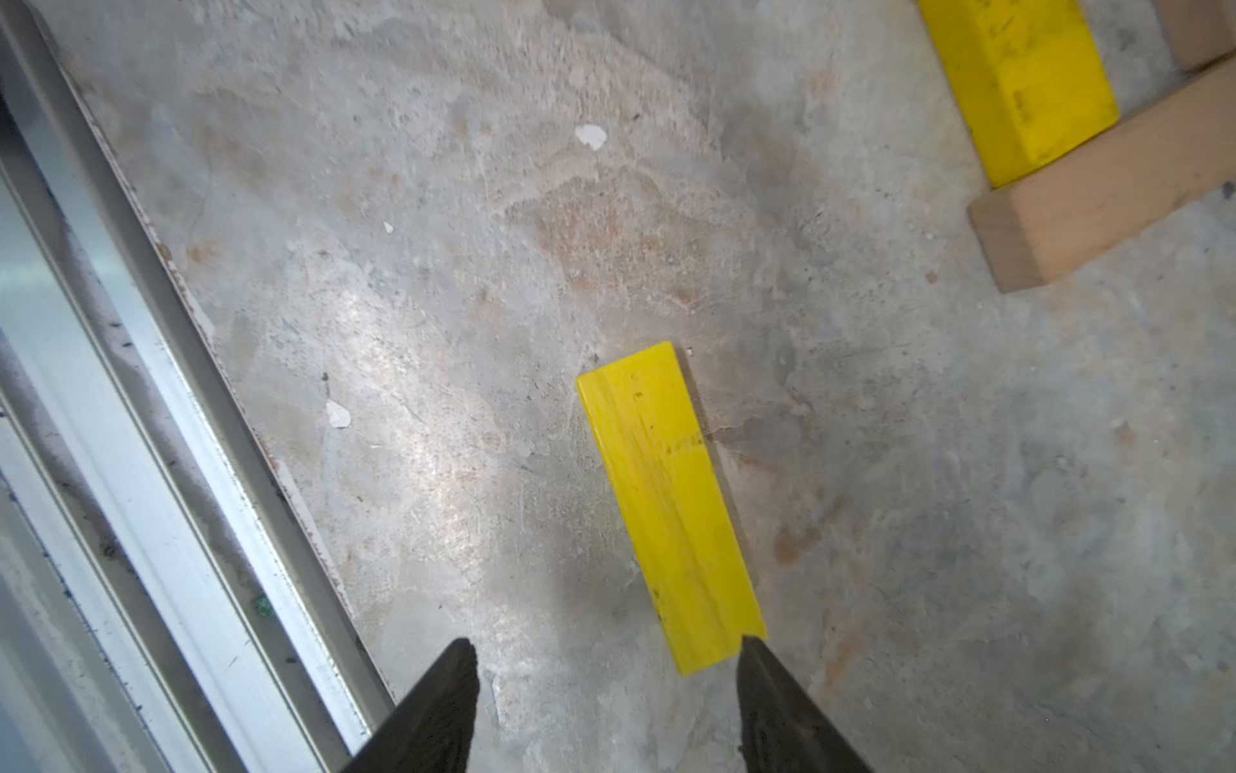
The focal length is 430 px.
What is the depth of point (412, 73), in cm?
13.2
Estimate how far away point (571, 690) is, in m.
0.146
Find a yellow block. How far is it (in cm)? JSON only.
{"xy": [637, 400], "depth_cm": 12.6}
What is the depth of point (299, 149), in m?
0.132
